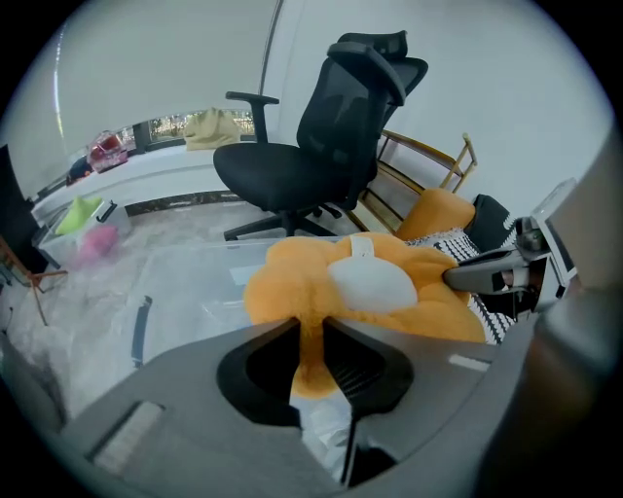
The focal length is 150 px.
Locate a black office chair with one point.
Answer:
(321, 147)

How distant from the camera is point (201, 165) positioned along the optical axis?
2.717 feet

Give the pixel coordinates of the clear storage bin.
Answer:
(190, 287)

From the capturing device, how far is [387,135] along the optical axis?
856mm

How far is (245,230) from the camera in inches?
30.17

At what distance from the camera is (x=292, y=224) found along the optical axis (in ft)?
2.53

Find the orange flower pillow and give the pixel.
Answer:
[283,287]
